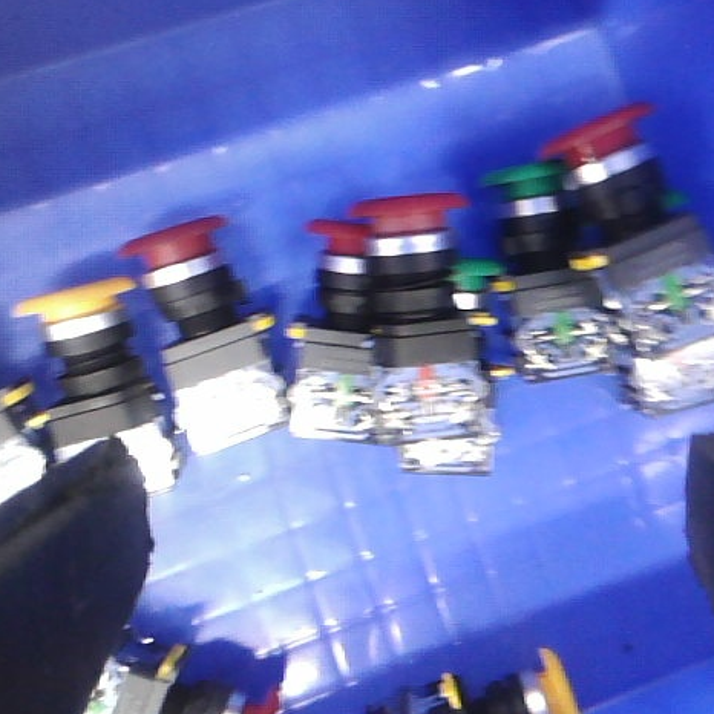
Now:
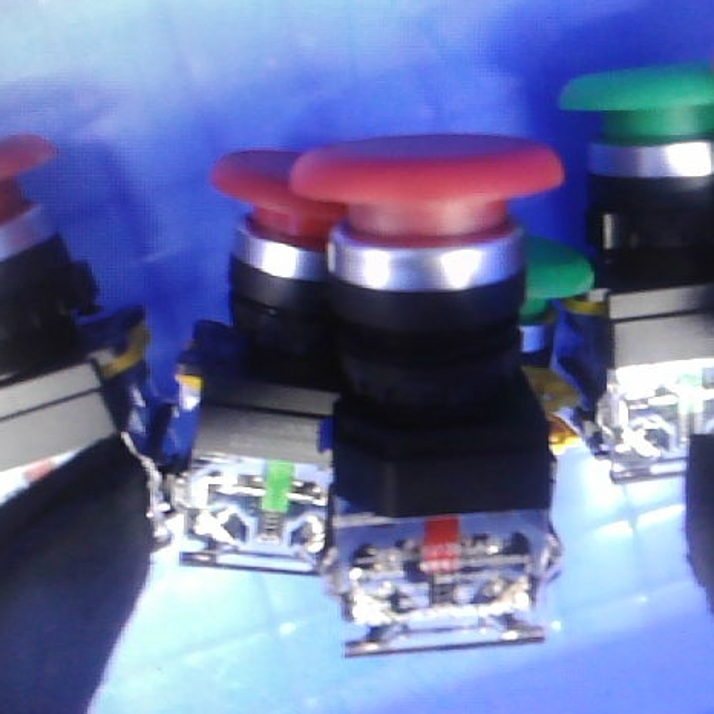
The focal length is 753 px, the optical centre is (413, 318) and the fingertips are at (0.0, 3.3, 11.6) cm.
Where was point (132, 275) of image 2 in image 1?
[259, 293]
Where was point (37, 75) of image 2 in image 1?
[213, 191]
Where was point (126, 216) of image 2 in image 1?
[257, 261]
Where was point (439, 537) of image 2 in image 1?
[424, 377]
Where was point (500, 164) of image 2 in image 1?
[437, 196]
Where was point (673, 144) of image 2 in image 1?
[533, 198]
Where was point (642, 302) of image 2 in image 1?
[528, 280]
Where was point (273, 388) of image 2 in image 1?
[341, 333]
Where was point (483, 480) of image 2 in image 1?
[446, 345]
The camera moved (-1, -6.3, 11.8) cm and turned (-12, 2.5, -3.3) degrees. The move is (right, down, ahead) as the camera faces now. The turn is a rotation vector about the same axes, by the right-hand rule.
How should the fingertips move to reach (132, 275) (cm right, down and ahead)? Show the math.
In image 1: (259, 293)
Lens distortion: small
With the camera's turn undone = (259, 293) rotated by (12, -2.5, 3.3) degrees = (225, 120)
Disparity in y = 120 - 275 = -155 px
Pixels from centre = 120 - 318 = -198 px
Depth = (focal length * move down - pixels from centre * move ahead) / disparity = (753 * (-6.3) - (-198) * 11.8) / (-155) = (-4743.9 - (-2336.4)) / (-155) = -2407.5 / (-155) = 15.5 cm
Right of the camera = (x - centre x) * depth / focal length = (132 - 413) * 15.5 / 753 = -5.8 cm
Down from the camera = (y - centre y) * depth / focal length = (275 - 318) * 15.5 / 753 = -0.9 cm
Offset = (right, down, depth) - fingertips = (-5.8, -0.9, 15.5) - (0.0, 3.3, 11.6) = (-5.8, -4.2, 3.9) cm
Between the fingers? no
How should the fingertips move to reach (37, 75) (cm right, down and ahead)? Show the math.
In image 1: (213, 191)
Lens distortion: small
With the camera's turn undone = (213, 191) rotated by (12, -2.5, 3.3) degrees = (177, 4)
Disparity in x = 177 - 37 = 140 px
Pixels from centre = 177 - 413 = -236 px
Depth = (focal length * move right - pixels from centre * move ahead) / disparity = (753 * (-1) - (-236) * 11.8) / 140 = (-753 - (-2784.8)) / 140 = 2031.8 / 140 = 14.5 cm
Right of the camera: about -7.1 cm
Down from the camera: about -4.6 cm
Offset = (right, down, depth) - fingertips = (-7.1, -4.6, 14.5) - (0.0, 3.3, 11.6) = (-7.1, -7.9, 2.9) cm
Between the fingers? no
